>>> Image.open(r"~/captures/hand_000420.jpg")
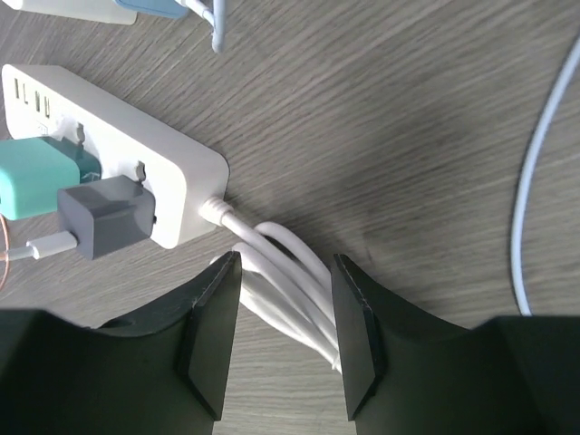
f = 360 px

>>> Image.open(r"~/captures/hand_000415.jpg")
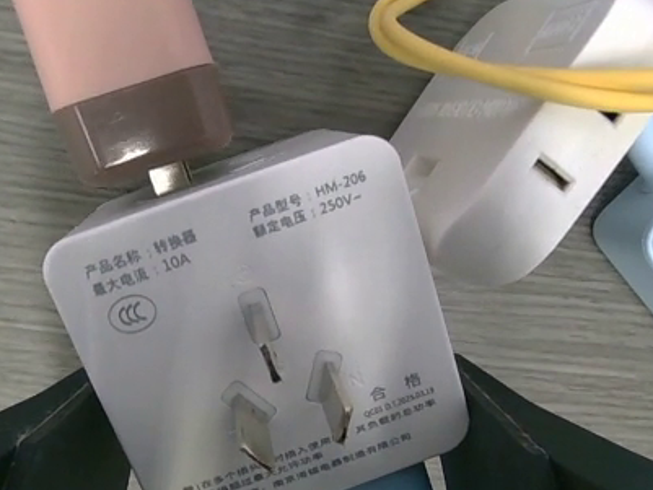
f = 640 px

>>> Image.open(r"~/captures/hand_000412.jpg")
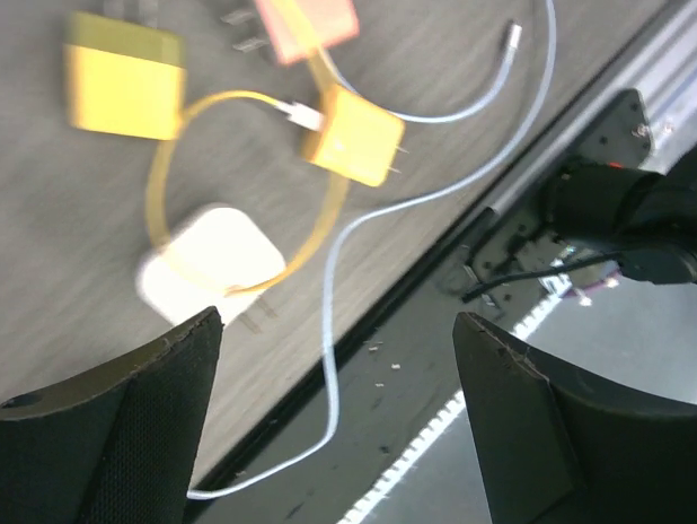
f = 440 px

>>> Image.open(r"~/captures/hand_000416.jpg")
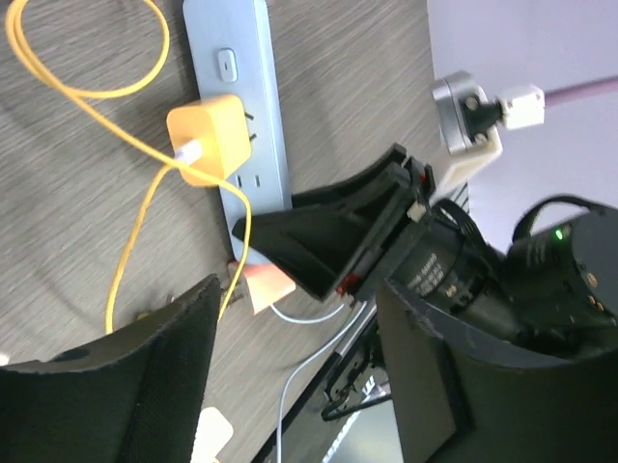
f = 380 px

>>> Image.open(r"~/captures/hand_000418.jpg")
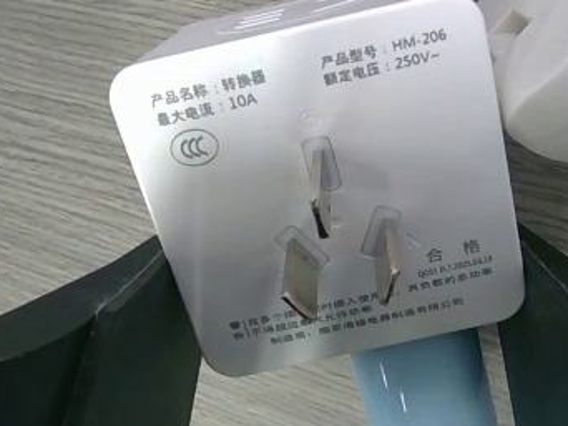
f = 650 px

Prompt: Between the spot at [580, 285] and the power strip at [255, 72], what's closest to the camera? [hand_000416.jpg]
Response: the spot at [580, 285]

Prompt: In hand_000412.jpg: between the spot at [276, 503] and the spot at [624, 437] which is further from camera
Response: the spot at [276, 503]

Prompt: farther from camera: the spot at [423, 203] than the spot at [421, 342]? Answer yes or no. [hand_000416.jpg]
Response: yes

